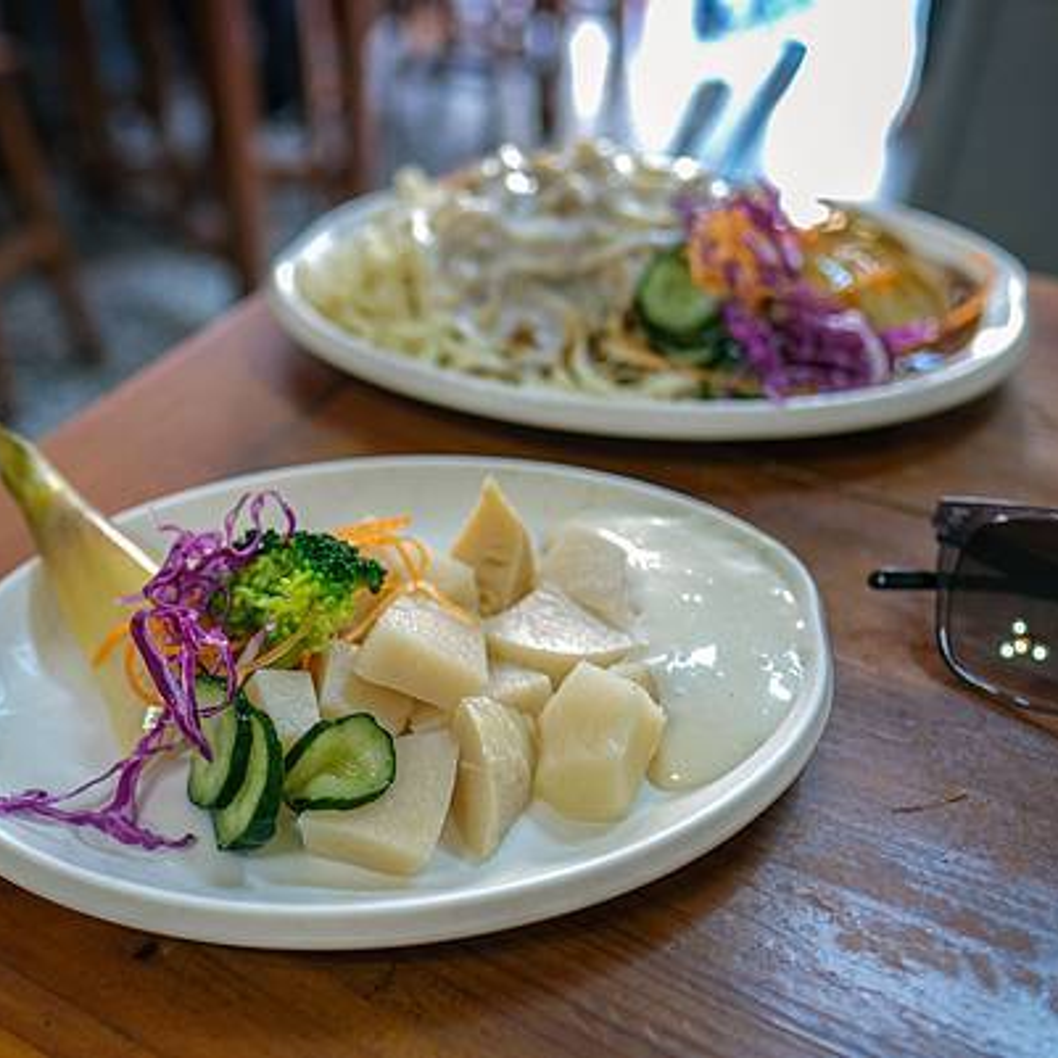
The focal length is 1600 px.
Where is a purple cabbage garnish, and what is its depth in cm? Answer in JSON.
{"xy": [787, 302], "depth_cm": 62.4}
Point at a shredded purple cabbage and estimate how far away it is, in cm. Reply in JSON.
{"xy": [167, 668], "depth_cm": 43.4}
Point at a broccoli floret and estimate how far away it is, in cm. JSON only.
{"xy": [299, 589], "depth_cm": 43.8}
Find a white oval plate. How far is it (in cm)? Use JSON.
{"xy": [291, 893], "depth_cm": 40.4}
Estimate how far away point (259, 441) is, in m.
0.607
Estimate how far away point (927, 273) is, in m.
0.676
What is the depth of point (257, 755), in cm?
40.9
